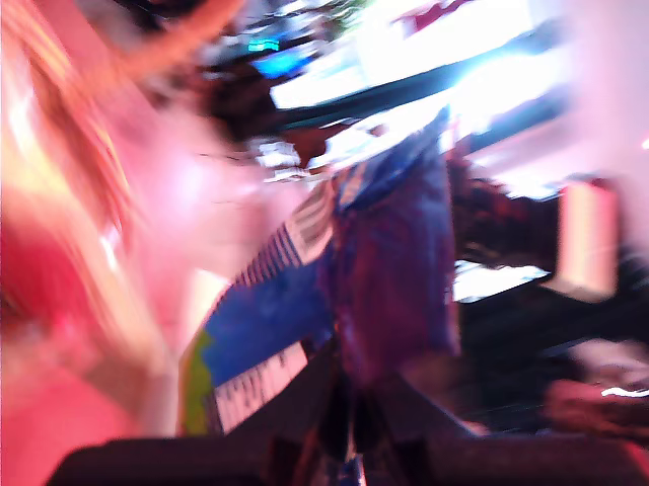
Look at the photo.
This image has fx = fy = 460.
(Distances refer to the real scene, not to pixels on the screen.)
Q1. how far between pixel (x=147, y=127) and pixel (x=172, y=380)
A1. Around 31.0cm.

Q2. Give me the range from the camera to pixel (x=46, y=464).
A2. Around 29.3cm.

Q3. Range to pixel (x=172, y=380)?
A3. Around 44.1cm.

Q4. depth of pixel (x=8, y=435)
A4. Around 27.8cm.

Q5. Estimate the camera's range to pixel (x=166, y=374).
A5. Around 43.5cm.

